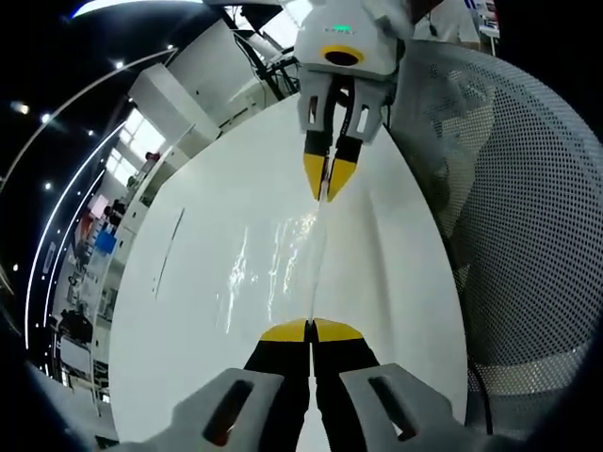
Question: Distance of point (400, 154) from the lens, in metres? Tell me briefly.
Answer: From the viewpoint of this photo, point (400, 154) is 0.256 m away.

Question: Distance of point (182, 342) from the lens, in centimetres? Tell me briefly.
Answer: Point (182, 342) is at a depth of 26.0 cm.

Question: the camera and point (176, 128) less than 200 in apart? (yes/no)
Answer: Yes.

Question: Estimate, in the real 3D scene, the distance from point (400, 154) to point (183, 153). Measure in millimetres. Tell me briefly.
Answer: The distance from point (400, 154) to point (183, 153) is 3014 mm.

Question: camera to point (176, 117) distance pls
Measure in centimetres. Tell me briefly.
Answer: The z-distance from the camera to point (176, 117) is 261.7 cm.

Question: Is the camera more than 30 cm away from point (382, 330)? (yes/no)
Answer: No.

